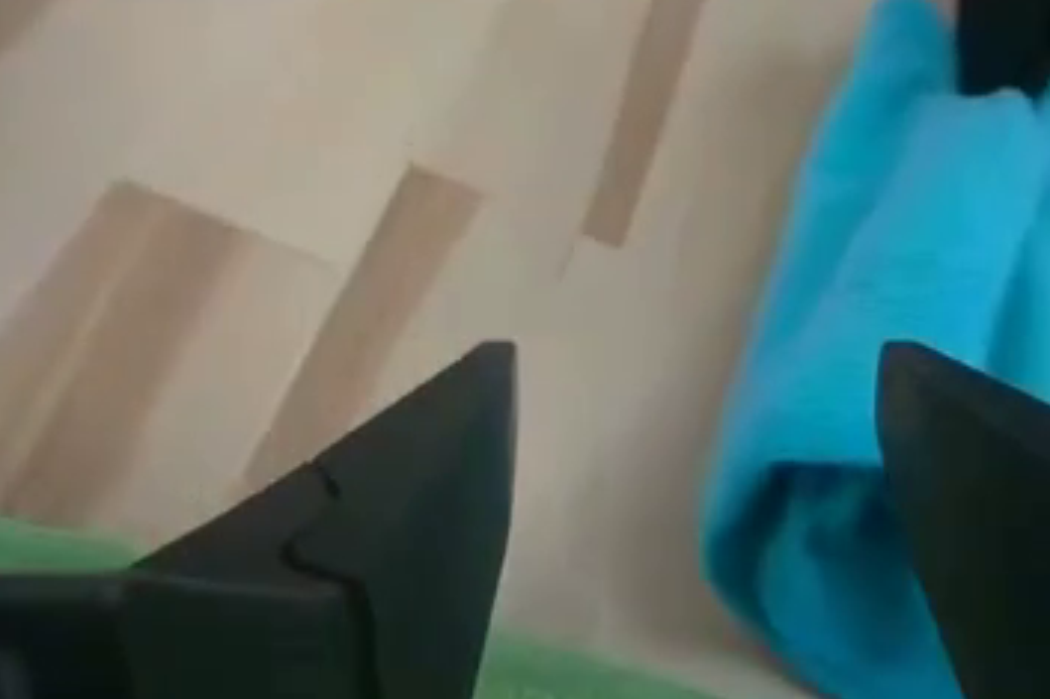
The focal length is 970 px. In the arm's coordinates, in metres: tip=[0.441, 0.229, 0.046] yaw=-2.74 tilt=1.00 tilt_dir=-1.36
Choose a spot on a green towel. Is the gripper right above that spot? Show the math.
Green towel: at (554, 694)
Where the gripper would land: (565, 528)
Error right in the picture: about -0.001 m
Error up in the picture: about -0.026 m
Picture right, in the arm's axes = (cos(yaw), sin(yaw)) = (cos(-2.74), sin(-2.74)) = (-0.920, -0.391)
Picture up, in the arm's axes = (-sin(yaw), cos(yaw)) = (0.391, -0.920)
Move = error right * picture right + error up * picture up = -0.001 * (-0.920, -0.391) + (-0.026) * (0.391, -0.920) = (-0.009, 0.024) m
Target = tip + move = (0.441, 0.229) + (-0.009, 0.024) = (0.432, 0.253) m
Length of the move = sqrt((-0.009)^2 + 0.024^2) = 0.026 m
Lined up (within 0.02 m)? 0.026 >= 0.02, so no
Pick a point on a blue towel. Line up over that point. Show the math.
Blue towel: at (997, 236)
Where the gripper would land: (565, 528)
Error right in the picture: about 0.074 m
Error up in the picture: about 0.051 m
Picture right, in the arm's axes = (cos(yaw), sin(yaw)) = (cos(-2.74), sin(-2.74)) = (-0.920, -0.391)
Picture up, in the arm's axes = (-sin(yaw), cos(yaw)) = (0.391, -0.920)
Move = error right * picture right + error up * picture up = 0.074 * (-0.920, -0.391) + 0.051 * (0.391, -0.920) = (-0.048, -0.076) m
Target = tip + move = (0.441, 0.229) + (-0.048, -0.076) = (0.393, 0.153) m
Length of the move = sqrt((-0.048)^2 + (-0.076)^2) = 0.090 m
Lined up already (within 0.02 m)? 0.090 >= 0.02, so no
